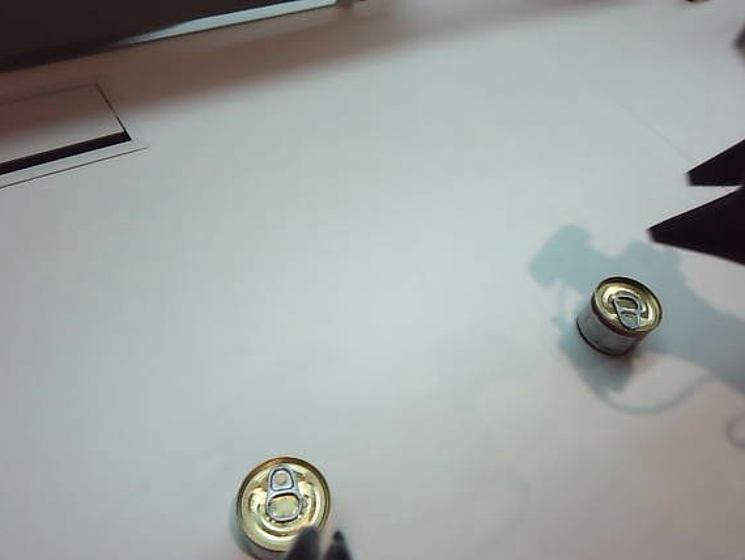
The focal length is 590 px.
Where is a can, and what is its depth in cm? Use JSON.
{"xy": [624, 313], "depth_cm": 46.8}
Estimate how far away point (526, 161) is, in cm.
61.8
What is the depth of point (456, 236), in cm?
54.2
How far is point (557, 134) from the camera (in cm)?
65.3
